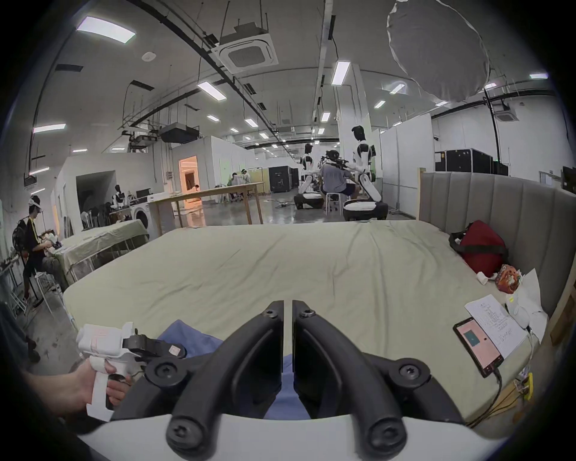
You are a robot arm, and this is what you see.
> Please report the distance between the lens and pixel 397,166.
About 2.76 m from the camera.
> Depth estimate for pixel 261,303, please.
0.41 m from the camera.
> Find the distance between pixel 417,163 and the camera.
Estimated at 2.13 m.
